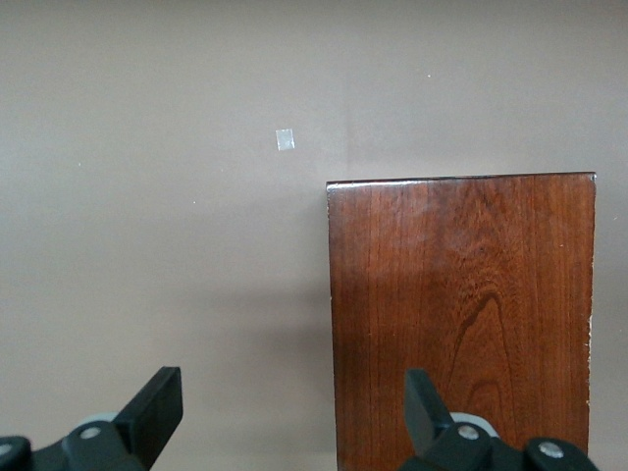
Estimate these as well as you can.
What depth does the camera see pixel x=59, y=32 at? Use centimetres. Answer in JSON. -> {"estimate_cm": 54.7}
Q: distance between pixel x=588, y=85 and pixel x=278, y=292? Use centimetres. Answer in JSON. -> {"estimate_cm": 54.4}
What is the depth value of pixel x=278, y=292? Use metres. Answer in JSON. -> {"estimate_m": 0.581}
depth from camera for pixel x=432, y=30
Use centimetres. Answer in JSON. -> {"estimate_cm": 53.9}
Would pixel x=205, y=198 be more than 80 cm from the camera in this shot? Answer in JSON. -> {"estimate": false}
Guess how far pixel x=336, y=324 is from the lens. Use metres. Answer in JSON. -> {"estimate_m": 0.371}
